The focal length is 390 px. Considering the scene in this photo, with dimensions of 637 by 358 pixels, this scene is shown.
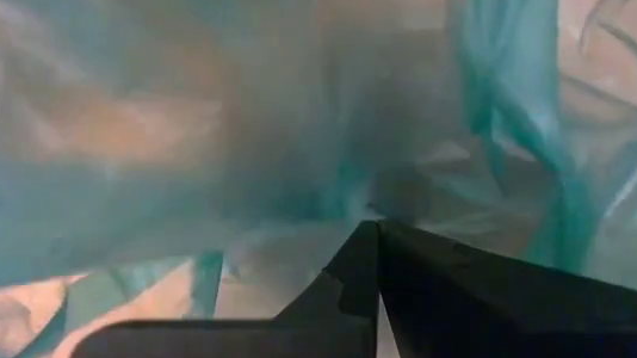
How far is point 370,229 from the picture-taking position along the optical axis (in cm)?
9.8

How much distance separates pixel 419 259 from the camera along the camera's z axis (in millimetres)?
79

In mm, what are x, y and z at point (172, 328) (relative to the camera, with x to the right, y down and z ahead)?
(-14, 14, 38)

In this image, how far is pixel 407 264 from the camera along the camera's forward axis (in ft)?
0.252

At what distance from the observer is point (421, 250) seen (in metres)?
0.080

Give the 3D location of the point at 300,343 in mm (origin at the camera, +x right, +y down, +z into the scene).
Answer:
(-2, 15, 37)

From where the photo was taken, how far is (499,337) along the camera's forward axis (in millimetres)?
35

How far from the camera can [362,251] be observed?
8.5 cm

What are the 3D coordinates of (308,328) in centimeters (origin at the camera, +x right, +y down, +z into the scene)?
(-0.1, 1.5, 3.8)

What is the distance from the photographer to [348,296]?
0.066 metres

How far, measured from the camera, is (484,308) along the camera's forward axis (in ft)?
0.178

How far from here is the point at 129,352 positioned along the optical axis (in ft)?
0.125
